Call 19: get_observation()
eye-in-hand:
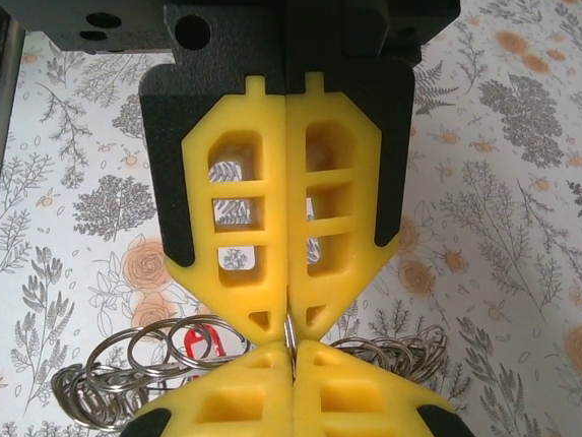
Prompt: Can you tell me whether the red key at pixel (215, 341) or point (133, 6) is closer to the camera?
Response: point (133, 6)

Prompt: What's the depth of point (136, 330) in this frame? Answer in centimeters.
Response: approx. 26.6 cm

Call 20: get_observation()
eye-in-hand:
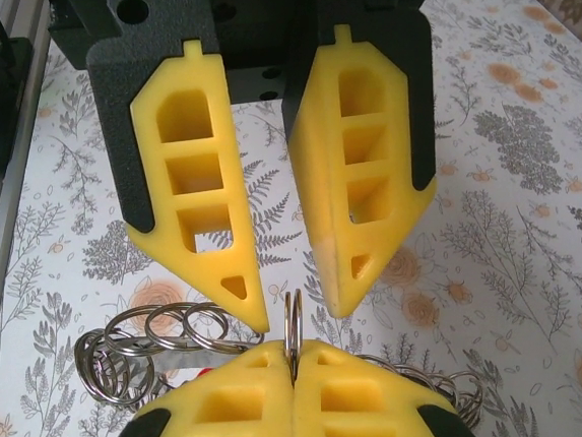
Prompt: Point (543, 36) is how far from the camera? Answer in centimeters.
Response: approx. 55.2 cm

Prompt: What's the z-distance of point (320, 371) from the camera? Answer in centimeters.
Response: approx. 7.5 cm

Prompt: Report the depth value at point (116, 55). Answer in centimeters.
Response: approx. 7.9 cm

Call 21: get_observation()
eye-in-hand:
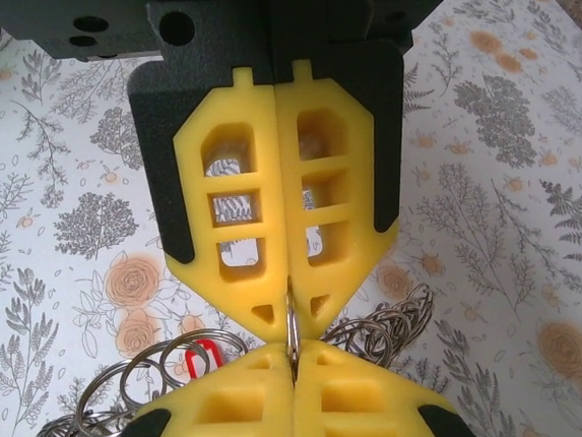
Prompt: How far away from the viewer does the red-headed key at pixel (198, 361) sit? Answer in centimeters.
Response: approx. 27.5 cm

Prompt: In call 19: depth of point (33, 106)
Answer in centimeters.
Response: approx. 35.0 cm

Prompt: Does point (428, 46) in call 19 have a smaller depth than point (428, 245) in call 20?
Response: no

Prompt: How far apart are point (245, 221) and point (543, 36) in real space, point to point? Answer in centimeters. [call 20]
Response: approx. 64.6 cm

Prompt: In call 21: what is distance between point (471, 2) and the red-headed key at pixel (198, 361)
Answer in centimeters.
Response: approx. 55.7 cm

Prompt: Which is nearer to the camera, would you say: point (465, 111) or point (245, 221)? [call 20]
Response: point (245, 221)

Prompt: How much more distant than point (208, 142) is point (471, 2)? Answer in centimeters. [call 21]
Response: approx. 44.9 cm

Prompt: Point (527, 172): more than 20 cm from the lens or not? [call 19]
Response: yes

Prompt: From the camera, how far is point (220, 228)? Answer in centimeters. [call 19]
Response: approx. 8.5 cm

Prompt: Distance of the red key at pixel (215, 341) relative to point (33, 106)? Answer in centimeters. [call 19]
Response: approx. 26.9 cm

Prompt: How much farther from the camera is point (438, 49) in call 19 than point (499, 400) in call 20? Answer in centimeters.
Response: 17.5 cm

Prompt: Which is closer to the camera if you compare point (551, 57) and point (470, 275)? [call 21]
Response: point (470, 275)

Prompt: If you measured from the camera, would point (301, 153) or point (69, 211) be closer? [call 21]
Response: point (301, 153)

